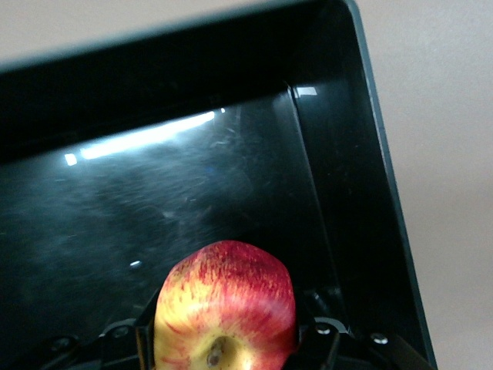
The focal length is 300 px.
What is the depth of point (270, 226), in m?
0.24
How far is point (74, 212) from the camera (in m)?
0.22
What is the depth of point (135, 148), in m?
0.22
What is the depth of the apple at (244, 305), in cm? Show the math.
Real size ~ 5.9 cm
Opposite edges: (156, 305), (295, 305)
Size in pixels = 295 - 156 = 139 px
Distance from the camera = focal length * real size / size in pixels = 300 * 5.9 / 139 = 12.7 cm
